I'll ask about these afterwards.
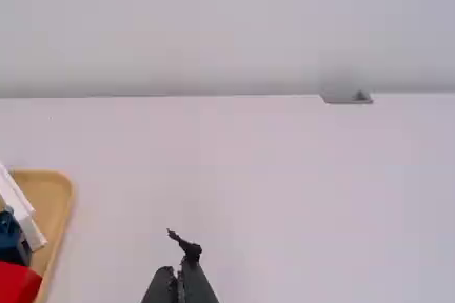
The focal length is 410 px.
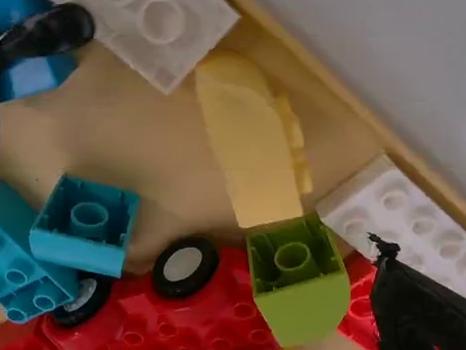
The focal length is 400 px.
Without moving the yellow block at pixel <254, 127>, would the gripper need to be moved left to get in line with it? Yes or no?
no

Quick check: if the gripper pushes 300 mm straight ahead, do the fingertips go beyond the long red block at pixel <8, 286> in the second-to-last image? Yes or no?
yes

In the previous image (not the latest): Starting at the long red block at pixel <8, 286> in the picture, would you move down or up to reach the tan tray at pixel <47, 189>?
up

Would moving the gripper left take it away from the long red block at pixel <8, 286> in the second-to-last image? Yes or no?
no

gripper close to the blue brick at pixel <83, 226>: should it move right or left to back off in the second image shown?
right

